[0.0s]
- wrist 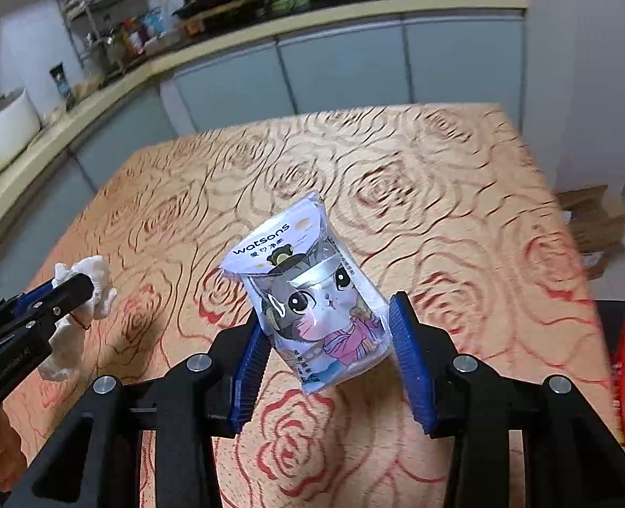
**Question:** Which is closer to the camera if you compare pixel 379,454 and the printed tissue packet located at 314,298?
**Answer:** The printed tissue packet located at 314,298

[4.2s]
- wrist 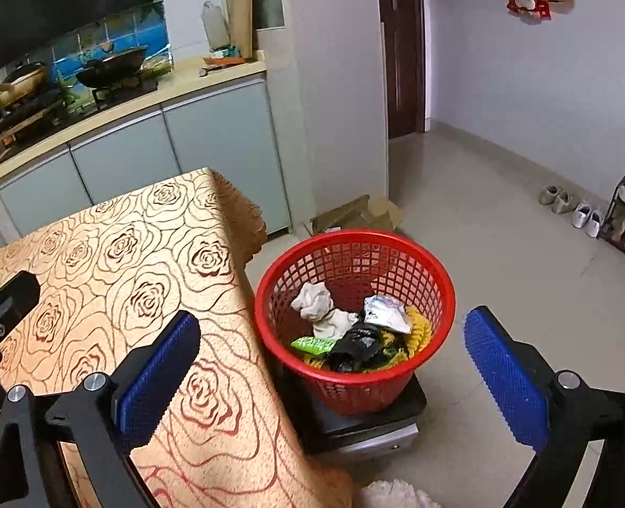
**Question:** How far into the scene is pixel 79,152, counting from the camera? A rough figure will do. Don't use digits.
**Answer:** Eighty-seven centimetres

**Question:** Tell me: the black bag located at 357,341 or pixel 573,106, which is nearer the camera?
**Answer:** The black bag located at 357,341

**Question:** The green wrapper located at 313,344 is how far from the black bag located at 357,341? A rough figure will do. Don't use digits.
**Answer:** Six centimetres

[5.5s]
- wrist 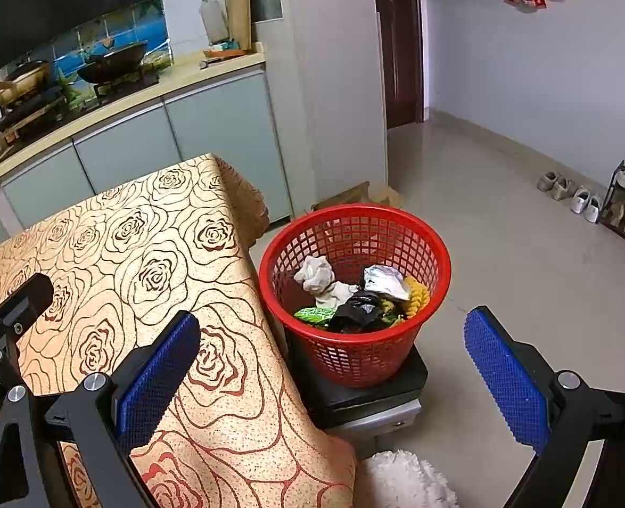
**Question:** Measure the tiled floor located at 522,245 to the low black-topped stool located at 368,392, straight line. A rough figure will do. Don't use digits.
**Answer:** One hundred fourteen centimetres

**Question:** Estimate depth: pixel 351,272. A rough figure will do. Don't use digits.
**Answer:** Forty-seven centimetres

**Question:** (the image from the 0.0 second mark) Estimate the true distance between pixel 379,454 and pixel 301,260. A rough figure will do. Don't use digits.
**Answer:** Twelve centimetres

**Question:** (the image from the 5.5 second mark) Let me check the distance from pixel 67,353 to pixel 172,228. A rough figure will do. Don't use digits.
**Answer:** Twenty-three centimetres

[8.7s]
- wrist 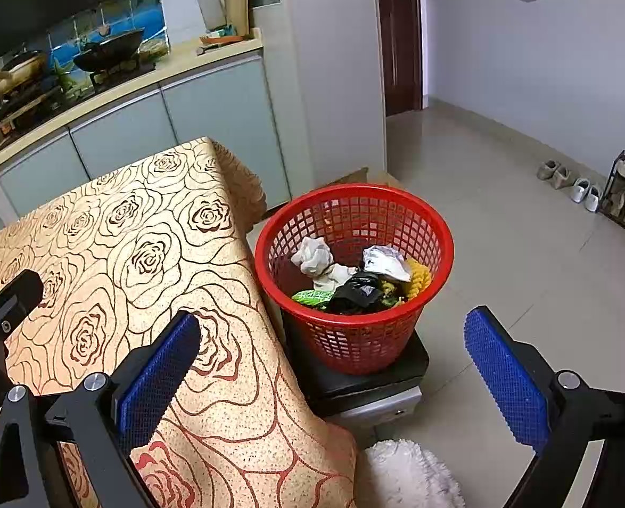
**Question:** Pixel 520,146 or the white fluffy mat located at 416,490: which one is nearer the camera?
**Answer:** The white fluffy mat located at 416,490

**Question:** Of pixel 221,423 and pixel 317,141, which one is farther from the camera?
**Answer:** Pixel 317,141

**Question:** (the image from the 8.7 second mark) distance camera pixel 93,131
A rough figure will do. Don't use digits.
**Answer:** Eighty-eight centimetres

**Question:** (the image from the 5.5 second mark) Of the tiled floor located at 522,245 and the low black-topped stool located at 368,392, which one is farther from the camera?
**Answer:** The tiled floor

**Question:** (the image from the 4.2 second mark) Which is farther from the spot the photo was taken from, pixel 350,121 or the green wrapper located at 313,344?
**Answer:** Pixel 350,121

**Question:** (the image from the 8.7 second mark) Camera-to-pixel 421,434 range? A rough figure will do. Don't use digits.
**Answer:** Seventy-five centimetres

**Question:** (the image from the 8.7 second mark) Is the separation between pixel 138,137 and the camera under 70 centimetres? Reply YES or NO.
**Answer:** NO

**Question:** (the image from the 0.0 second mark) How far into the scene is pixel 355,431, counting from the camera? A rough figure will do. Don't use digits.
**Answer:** Seventeen centimetres

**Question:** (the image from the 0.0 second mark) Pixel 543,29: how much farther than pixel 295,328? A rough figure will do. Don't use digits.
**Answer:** Forty-four centimetres

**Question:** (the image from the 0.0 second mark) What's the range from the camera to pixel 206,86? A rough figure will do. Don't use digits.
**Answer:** Ninety-one centimetres

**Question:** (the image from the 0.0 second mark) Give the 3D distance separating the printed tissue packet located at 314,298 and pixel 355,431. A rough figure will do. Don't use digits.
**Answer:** Eleven centimetres

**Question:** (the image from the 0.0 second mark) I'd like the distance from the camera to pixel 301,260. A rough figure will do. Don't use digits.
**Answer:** Eleven centimetres

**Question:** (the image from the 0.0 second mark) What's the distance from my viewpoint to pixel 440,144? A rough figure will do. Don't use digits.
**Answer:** Thirty-three centimetres

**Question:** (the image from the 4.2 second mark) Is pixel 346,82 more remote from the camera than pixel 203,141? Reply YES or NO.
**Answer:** NO

